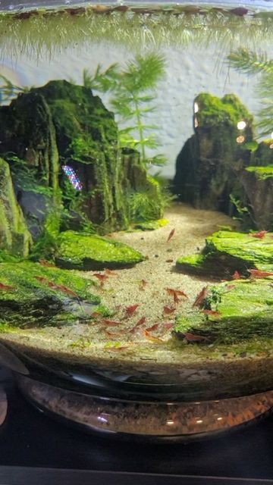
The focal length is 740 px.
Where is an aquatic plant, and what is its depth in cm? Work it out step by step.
Location: (133, 99)
Endpoints: (126, 64), (146, 164)
Span in pixels = sqrt((146 - 126)**2 + (164 - 64)**2) = 102 px
Physical span ~ 12.1 cm
Distance = focal length * physical span / span in pixels = 740 * 12.1 / 102 = 87.8 cm
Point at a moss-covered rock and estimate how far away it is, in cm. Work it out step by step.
Location: (213, 153)
Endpoints: (202, 208), (227, 95)
Span in pixels = sqrt((227 - 202)**2 + (208 - 95)**2) = 116 px
Physical span ~ 13.9 cm
Distance = focal length * physical span / span in pixels = 740 * 13.9 / 116 = 88.7 cm
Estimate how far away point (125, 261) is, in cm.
92.0
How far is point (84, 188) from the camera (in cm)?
92.1
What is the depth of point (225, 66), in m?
0.884
